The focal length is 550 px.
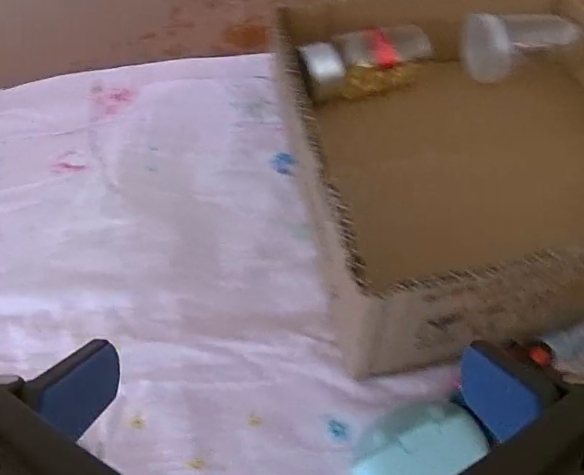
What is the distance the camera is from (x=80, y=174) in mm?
337

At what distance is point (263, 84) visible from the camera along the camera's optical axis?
398mm

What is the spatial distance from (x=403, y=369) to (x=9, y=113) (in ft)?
1.12

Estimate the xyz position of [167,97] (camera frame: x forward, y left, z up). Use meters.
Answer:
(0.387, 0.092, 0.103)

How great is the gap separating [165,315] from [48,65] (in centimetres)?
29.4

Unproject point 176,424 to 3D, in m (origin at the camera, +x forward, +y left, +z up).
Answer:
(0.235, 0.052, -0.085)

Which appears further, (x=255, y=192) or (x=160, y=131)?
(x=160, y=131)

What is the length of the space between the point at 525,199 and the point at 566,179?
0.04 meters

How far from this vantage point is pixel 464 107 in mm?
368

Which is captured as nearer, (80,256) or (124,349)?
(124,349)

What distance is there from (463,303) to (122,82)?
0.31 meters

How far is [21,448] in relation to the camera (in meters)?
0.07

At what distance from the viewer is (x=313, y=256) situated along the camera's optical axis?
0.30 m

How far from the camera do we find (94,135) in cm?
36.1

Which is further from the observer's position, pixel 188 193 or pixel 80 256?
pixel 188 193

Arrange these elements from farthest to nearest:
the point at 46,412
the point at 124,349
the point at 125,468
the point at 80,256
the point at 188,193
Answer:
the point at 188,193, the point at 80,256, the point at 124,349, the point at 125,468, the point at 46,412

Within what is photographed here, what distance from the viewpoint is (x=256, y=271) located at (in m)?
0.29

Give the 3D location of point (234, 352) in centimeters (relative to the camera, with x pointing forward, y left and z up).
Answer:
(25.9, 2.8, -5.6)

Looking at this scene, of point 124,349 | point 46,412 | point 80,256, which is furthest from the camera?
point 80,256

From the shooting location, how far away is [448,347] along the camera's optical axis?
0.24 metres

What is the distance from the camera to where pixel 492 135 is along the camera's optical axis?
34.9 centimetres

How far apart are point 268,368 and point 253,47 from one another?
11.56 inches

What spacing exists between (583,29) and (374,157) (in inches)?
8.45
